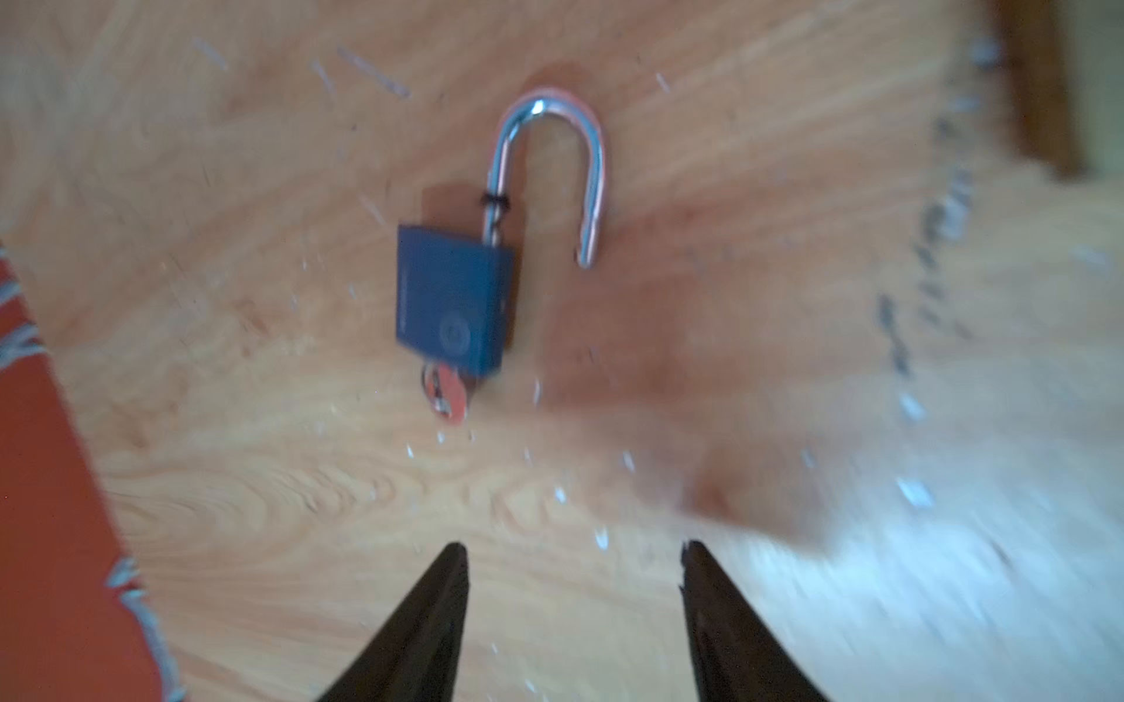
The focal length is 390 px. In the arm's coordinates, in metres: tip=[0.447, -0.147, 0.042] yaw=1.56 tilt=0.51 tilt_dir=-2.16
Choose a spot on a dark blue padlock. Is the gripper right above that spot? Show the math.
Dark blue padlock: at (454, 271)
Spot straight below the gripper: (606, 501)
Gap right in the picture ~ -0.040 m
Gap up in the picture ~ 0.064 m
Picture right, in the arm's axes = (cos(yaw), sin(yaw)) = (cos(1.56), sin(1.56)) = (0.011, 1.000)
Picture up, in the arm's axes = (-sin(yaw), cos(yaw)) = (-1.000, 0.011)
Move = gap right * picture right + gap up * picture up = -0.040 * (0.011, 1.000) + 0.064 * (-1.000, 0.011) = (-0.064, -0.039) m
Target = tip + move = (0.447, -0.147) + (-0.064, -0.039) = (0.383, -0.186) m
Length of the move = sqrt((-0.064)**2 + (-0.039)**2) = 0.075 m
Lined up (within 0.02 m)? 0.075 >= 0.02, so no
